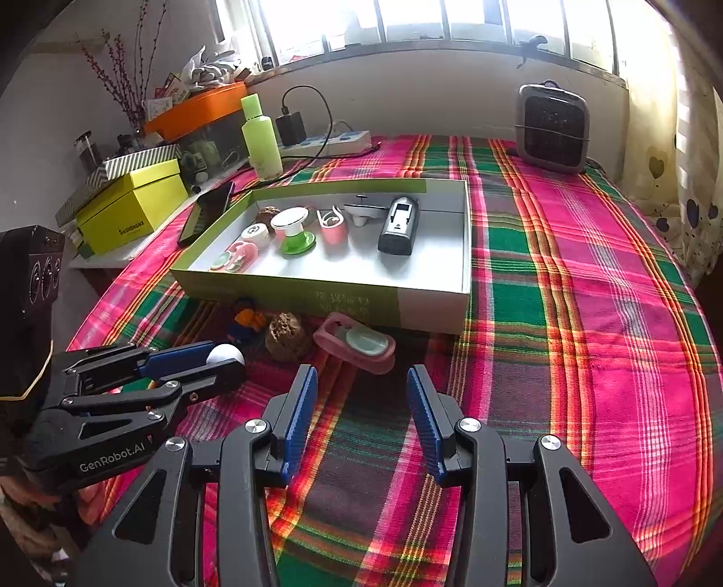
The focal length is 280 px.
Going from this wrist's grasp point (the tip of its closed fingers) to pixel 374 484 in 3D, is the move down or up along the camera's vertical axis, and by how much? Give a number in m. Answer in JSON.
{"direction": "down", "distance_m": 0.049}

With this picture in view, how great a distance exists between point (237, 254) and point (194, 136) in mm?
514

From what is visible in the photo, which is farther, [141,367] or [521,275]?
[521,275]

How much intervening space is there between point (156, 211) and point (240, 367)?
0.465 metres

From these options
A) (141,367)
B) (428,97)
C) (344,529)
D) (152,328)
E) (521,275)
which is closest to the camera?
(344,529)

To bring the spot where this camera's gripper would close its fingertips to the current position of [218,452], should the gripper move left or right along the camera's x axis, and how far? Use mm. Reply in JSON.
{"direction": "left", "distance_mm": 45}

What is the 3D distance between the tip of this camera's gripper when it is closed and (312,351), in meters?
0.051

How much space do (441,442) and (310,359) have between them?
0.361 ft

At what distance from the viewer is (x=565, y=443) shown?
100 millimetres

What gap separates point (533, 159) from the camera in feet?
1.038

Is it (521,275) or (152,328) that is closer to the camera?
(521,275)

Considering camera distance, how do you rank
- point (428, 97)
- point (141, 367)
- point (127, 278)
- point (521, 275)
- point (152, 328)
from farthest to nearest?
point (428, 97)
point (127, 278)
point (152, 328)
point (521, 275)
point (141, 367)

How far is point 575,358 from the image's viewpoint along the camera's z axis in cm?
12.9

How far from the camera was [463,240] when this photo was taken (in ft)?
0.708

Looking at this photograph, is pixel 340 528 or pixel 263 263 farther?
pixel 263 263

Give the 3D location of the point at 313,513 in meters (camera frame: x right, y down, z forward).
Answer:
(-0.022, 0.101, 0.104)

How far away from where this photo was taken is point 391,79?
0.464 metres

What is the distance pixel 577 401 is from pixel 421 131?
61.4cm

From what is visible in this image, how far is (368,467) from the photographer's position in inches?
4.64

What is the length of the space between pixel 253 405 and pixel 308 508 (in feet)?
0.229

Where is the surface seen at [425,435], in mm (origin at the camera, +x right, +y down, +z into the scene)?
(22, 45, 85)

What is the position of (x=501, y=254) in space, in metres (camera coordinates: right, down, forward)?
(0.115, -0.039, 0.201)

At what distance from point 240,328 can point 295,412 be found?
0.107 meters

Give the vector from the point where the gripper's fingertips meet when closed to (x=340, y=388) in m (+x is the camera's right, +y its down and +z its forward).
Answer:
(-0.012, 0.011, 0.021)

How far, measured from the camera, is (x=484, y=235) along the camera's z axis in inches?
8.73

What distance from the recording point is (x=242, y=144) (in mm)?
601

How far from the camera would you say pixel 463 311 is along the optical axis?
0.143 metres
